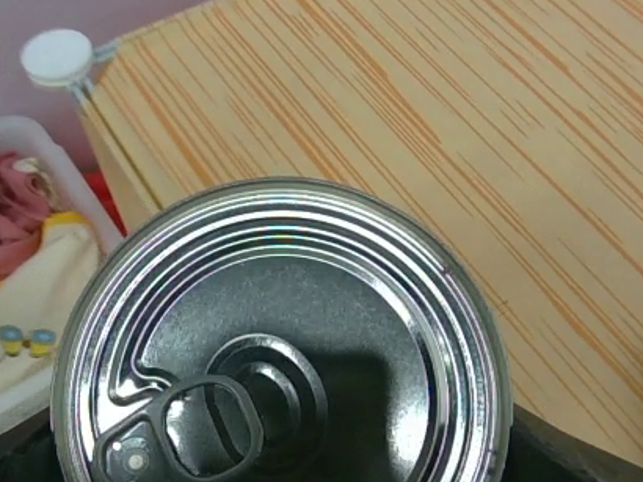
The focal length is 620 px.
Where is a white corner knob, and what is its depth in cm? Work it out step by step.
Position in the image: (57, 58)
Endpoints: (21, 59), (93, 59)
Size in the image = 93 − 21 = 72 px
Actual size ≈ 3.7 cm
Depth = focal length × actual size / size in the image = 620 × 3.7 / 72 = 31.9 cm
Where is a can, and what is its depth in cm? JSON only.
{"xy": [284, 399], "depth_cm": 11.2}
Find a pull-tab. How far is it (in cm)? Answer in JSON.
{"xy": [137, 470], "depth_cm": 10.5}
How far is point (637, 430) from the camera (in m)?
0.234
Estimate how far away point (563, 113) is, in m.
0.305
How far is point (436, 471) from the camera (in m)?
0.109
